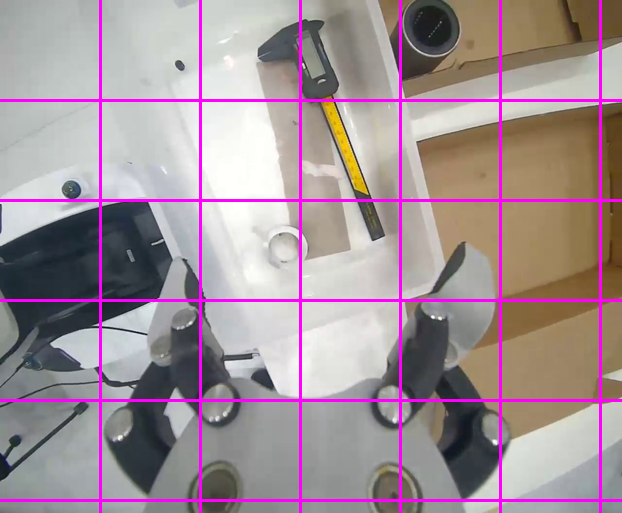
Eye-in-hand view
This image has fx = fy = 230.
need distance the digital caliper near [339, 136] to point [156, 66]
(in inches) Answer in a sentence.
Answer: From the digital caliper near [339, 136] to point [156, 66] it is 8.1 in.
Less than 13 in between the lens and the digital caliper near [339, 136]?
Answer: yes
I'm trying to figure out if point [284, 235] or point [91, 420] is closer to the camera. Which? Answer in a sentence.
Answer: Comparing how far point [284, 235] and point [91, 420] are from the camera, the nearer is point [284, 235].
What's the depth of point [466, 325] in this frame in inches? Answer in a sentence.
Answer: Point [466, 325] lies at roughly 3.2 in from the camera.
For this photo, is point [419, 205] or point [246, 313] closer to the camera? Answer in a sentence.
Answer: Of point [419, 205] and point [246, 313], the camera is closer to point [419, 205].
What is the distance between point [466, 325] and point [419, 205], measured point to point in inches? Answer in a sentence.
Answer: In the real scene, point [466, 325] and point [419, 205] are separated by 4.5 in, point to point.
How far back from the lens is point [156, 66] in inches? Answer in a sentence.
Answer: The range from the camera to point [156, 66] is 8.9 in.
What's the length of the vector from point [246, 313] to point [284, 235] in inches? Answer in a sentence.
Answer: The straight-line distance between point [246, 313] and point [284, 235] is 4.3 in.
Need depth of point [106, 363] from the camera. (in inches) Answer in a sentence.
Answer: The distance between the lens and point [106, 363] is 27.1 in.
